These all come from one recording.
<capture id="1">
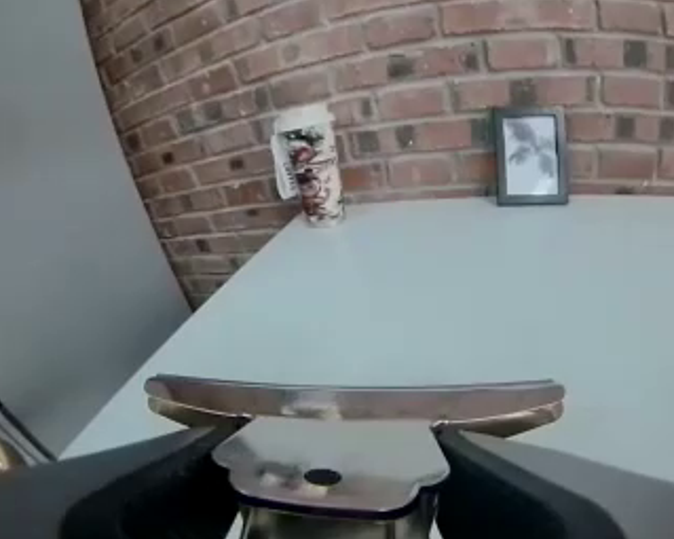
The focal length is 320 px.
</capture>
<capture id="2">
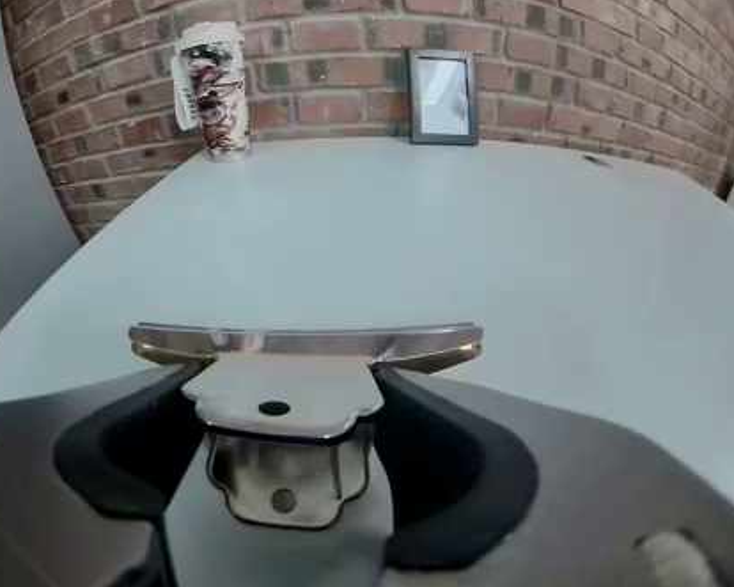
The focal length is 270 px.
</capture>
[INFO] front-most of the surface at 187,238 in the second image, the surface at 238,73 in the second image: The surface at 187,238 in the second image
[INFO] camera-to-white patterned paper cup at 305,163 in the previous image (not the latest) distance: 45.3 centimetres
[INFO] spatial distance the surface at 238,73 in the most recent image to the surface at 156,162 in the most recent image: 27.8 centimetres
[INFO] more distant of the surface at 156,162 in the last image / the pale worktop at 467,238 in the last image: The surface at 156,162 in the last image
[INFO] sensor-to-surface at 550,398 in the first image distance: 9.1 centimetres
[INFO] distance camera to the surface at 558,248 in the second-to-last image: 33.1 centimetres
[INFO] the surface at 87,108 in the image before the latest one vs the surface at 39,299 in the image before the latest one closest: The surface at 39,299 in the image before the latest one
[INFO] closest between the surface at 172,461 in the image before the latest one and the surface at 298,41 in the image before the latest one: The surface at 172,461 in the image before the latest one
